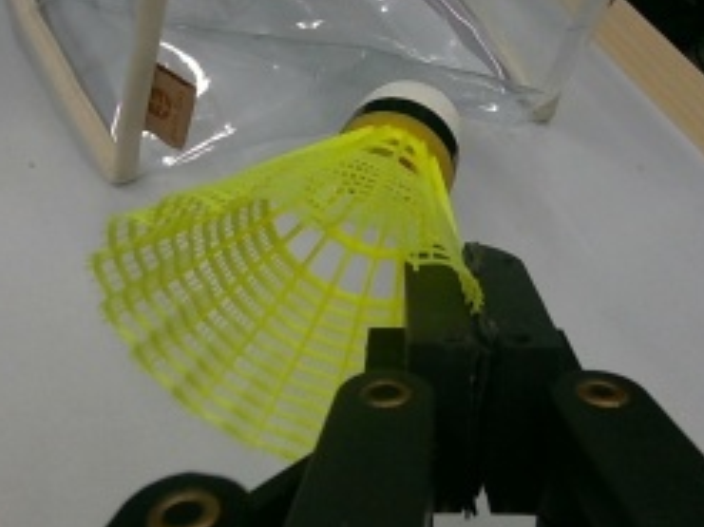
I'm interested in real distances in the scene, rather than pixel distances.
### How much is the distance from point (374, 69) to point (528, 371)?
28.3 centimetres

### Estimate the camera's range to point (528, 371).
7.6 centimetres

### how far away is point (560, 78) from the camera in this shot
33.1 centimetres

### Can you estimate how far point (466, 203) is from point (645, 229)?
9.4 centimetres

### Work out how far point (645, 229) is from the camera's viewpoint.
30.0 centimetres

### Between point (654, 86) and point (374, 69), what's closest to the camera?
point (374, 69)

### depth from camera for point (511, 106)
33.7 centimetres

